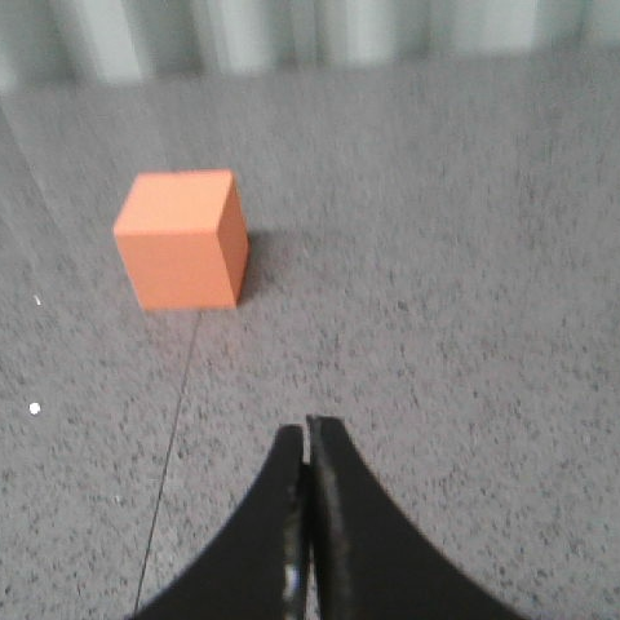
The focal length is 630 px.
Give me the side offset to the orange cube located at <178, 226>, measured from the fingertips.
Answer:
Left: 7.3 centimetres
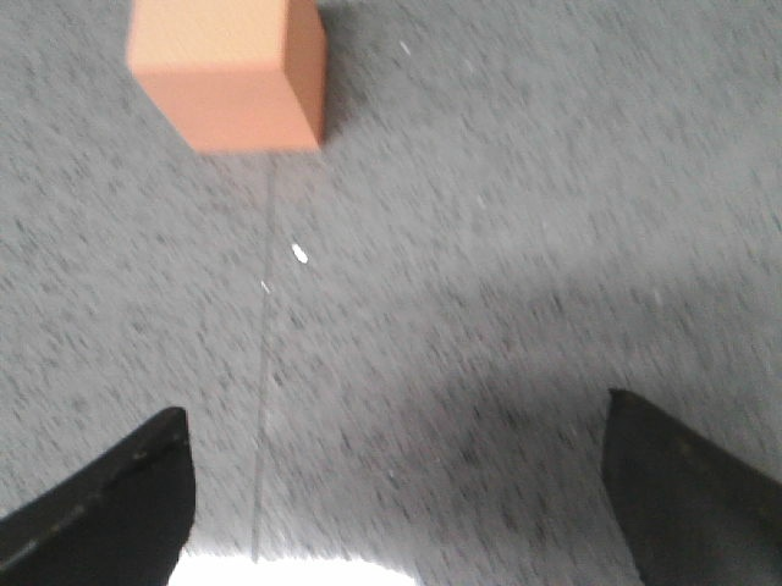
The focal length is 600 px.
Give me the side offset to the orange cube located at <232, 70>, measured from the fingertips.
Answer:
Left: 6.2 centimetres
